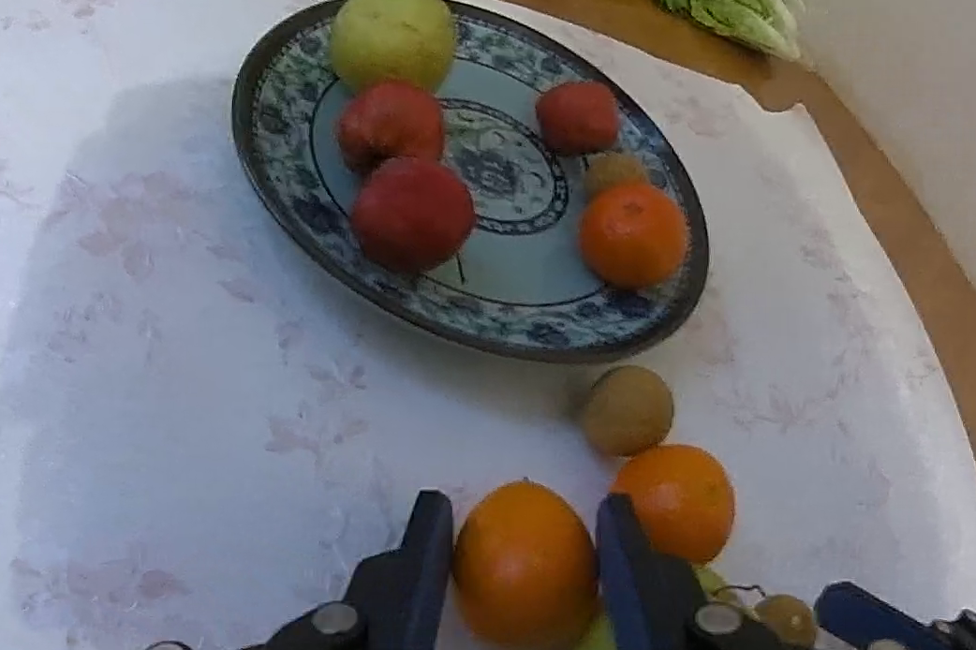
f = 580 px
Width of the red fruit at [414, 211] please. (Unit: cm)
2.9 centimetres
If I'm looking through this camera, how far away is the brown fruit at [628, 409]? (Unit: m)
0.149 metres
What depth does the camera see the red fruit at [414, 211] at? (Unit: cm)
13.4 centimetres
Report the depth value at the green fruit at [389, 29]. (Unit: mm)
151 millimetres
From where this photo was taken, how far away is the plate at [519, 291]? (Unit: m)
0.172 metres
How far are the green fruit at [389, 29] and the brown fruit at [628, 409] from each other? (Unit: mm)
133 millimetres
